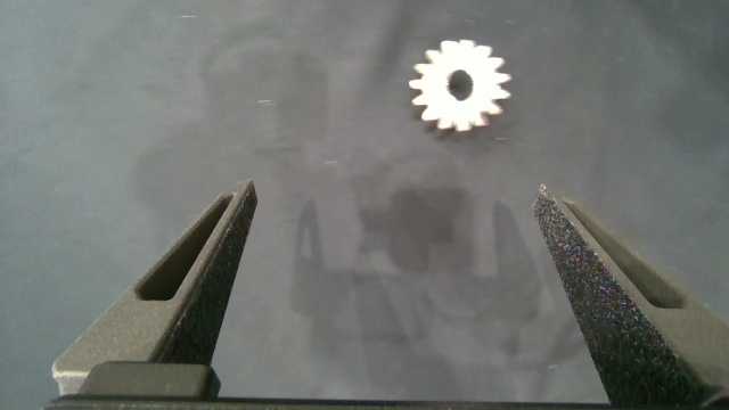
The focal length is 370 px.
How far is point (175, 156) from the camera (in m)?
0.203
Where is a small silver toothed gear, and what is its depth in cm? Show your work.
Location: (461, 56)
Opposite edges: (410, 85), (499, 85)
Span in pixels = 499 - 410 = 89 px
Physical span ≈ 4.1 cm
Distance = focal length · physical span / span in pixels = 370 · 4.1 / 89 = 17.0 cm
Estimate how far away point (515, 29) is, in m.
0.190
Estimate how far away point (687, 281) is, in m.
0.187
